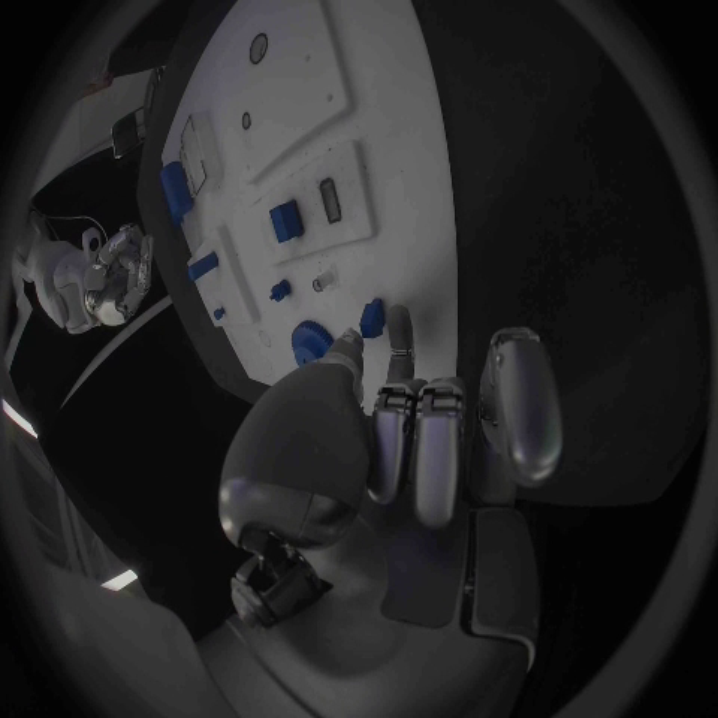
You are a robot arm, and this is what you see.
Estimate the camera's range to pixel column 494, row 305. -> About 12 centimeters from the camera.
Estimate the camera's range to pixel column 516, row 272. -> About 10 centimeters from the camera.
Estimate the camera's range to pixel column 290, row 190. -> About 12 centimeters from the camera.
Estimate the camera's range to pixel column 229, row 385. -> About 52 centimeters from the camera.
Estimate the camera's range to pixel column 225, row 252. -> About 19 centimeters from the camera.
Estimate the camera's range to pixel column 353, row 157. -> About 10 centimeters from the camera.
